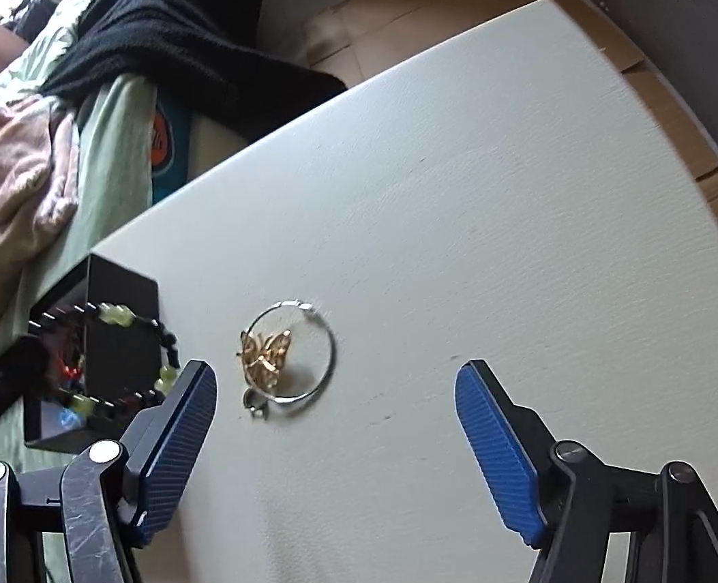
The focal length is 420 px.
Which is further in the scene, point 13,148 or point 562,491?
point 13,148

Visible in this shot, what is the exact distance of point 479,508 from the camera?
0.469 ft

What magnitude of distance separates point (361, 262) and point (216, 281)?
97mm

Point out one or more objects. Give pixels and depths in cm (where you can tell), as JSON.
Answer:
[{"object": "gold butterfly charm", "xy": [266, 353], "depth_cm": 20.3}, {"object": "silver ring", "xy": [298, 356]}]

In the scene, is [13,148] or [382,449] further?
[13,148]

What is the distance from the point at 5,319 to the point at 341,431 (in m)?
0.53

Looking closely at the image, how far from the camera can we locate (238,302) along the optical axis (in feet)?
0.76

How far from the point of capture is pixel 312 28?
1019 mm

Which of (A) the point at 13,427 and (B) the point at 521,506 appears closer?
(B) the point at 521,506

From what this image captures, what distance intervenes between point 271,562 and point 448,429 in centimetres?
11.1

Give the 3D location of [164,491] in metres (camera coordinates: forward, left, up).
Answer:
(0.074, 0.040, -0.043)

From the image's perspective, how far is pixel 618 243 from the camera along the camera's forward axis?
0.473 ft

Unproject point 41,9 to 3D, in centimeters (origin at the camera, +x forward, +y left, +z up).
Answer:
(101.2, 124.3, 109.6)

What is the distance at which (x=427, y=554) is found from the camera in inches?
5.71

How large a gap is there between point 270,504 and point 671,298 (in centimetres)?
19.7

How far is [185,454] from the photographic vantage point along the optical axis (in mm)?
88

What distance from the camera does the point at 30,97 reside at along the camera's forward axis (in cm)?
47.2

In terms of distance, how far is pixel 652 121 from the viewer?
0.14 m
